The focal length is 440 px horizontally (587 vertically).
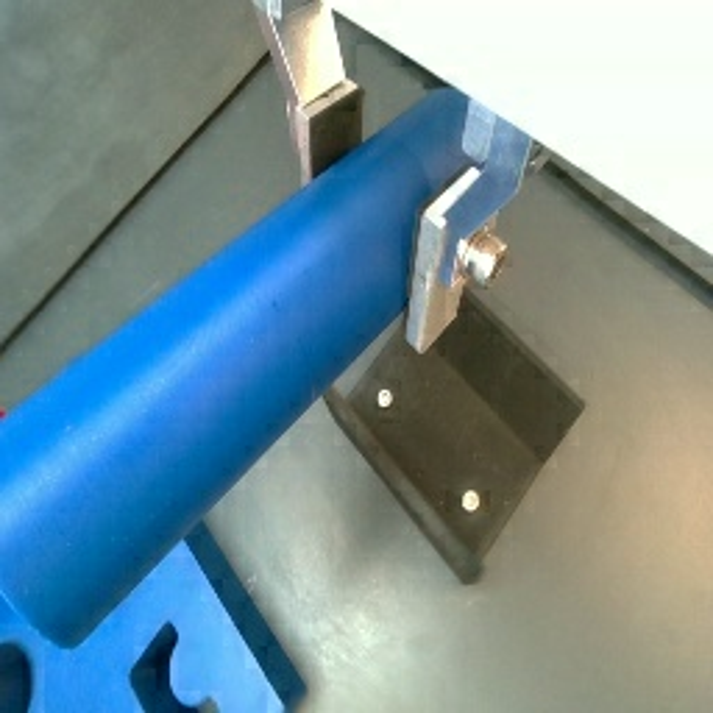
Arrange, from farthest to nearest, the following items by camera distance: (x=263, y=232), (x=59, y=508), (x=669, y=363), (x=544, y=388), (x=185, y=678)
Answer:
(x=669, y=363), (x=544, y=388), (x=185, y=678), (x=263, y=232), (x=59, y=508)

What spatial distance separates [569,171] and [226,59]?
0.311 m

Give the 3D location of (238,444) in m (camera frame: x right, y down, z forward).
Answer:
(-0.027, 0.016, 0.108)

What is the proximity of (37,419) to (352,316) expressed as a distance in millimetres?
77

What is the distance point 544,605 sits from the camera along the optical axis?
261 mm

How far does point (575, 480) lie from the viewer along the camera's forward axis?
27.8 centimetres

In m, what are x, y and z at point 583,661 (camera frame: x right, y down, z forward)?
(0.137, 0.131, 0.250)

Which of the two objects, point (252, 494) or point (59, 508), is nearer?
point (59, 508)

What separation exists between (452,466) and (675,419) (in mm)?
145

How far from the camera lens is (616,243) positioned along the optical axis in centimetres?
31.8

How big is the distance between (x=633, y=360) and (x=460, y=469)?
0.131 metres

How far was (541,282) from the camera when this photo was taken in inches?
12.56

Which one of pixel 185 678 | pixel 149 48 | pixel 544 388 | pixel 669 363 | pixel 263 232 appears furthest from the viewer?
pixel 149 48

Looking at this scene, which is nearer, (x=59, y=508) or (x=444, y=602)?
(x=59, y=508)

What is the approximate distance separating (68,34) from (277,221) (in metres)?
0.355

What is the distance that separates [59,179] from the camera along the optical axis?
37.1 cm

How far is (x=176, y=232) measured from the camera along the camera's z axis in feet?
1.272

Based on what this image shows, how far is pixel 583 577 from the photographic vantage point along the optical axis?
26.2cm

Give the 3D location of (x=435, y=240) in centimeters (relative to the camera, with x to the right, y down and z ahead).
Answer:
(2.3, -2.3, 11.5)

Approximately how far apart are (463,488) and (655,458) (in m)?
0.122

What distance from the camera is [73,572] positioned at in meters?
0.089

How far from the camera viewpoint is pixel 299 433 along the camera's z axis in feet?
1.041

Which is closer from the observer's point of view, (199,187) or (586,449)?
(586,449)
